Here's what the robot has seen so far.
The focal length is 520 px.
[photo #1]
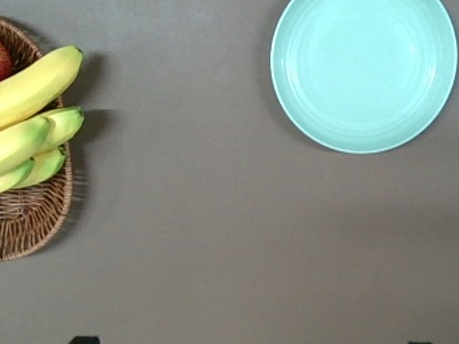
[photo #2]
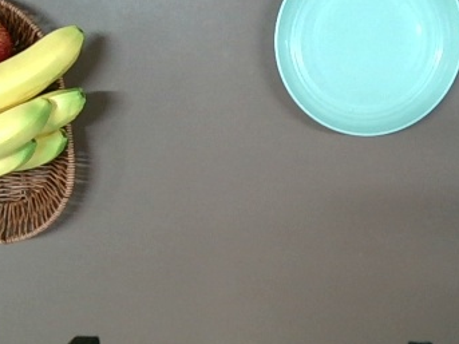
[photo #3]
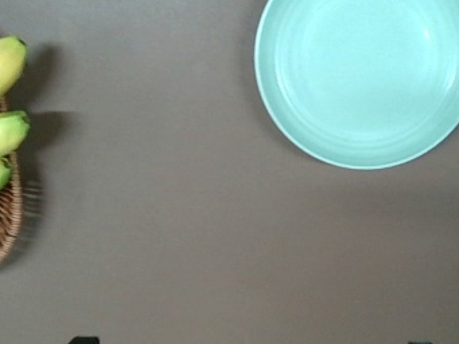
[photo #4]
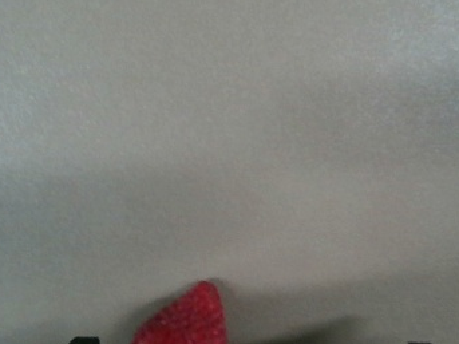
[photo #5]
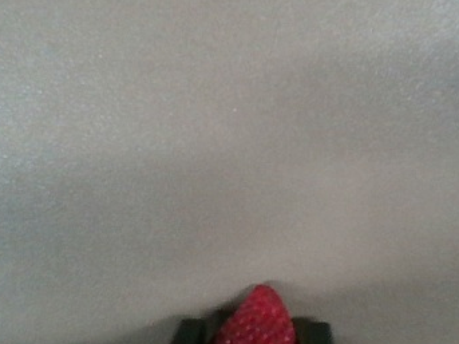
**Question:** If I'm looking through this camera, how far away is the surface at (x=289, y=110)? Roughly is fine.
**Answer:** about 152 mm

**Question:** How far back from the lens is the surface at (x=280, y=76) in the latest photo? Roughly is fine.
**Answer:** about 151 mm

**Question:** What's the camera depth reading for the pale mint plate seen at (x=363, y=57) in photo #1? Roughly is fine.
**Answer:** about 556 mm

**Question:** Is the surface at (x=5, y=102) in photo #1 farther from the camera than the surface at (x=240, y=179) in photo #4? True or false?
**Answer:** true

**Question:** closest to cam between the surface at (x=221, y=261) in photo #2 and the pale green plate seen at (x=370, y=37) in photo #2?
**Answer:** the pale green plate seen at (x=370, y=37) in photo #2

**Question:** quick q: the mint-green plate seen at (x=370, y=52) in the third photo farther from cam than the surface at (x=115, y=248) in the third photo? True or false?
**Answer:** false

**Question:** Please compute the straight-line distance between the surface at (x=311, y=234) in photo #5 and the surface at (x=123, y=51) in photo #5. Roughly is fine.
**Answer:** about 77 mm

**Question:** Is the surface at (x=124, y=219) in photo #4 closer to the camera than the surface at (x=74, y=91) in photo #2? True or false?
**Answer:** true

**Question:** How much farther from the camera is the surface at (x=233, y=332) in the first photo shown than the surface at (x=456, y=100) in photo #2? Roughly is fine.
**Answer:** 94 mm

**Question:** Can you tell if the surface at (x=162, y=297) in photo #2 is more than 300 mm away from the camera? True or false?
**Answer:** true

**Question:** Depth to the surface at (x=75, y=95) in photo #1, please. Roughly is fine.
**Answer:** about 610 mm

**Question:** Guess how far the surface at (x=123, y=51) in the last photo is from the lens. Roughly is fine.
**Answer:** about 154 mm

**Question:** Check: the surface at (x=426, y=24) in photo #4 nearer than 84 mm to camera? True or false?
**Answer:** false

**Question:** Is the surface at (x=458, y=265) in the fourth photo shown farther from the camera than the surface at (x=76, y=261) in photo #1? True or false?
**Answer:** false

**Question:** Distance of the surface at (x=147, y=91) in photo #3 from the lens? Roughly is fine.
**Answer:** about 500 mm

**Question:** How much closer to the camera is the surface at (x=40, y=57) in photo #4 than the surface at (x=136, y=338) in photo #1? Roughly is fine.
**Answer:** 493 mm

